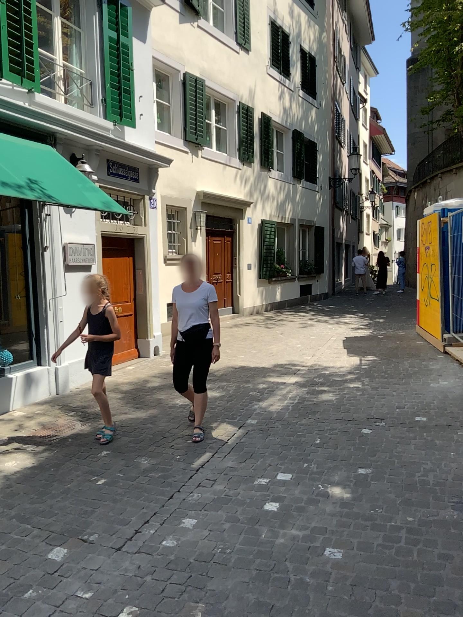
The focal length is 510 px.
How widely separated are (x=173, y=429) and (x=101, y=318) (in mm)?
1218

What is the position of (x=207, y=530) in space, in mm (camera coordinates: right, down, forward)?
(-146, 1298, 2984)

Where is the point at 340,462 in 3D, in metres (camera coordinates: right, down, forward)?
(0.80, 1.16, 3.83)

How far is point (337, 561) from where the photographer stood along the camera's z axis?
2.62 metres

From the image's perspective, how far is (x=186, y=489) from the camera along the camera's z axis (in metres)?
3.52

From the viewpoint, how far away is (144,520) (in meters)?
3.12

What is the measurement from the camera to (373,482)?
3.47 metres

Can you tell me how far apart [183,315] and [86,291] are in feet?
2.85

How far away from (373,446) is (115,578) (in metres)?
2.31

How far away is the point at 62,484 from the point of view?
11.8 feet

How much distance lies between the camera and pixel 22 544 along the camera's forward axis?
2.88 meters

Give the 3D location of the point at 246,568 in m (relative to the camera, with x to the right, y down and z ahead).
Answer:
(0.07, 1.33, 2.60)

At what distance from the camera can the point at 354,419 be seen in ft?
15.7

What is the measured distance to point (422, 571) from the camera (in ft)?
8.22

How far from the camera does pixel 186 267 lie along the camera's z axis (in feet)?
14.8
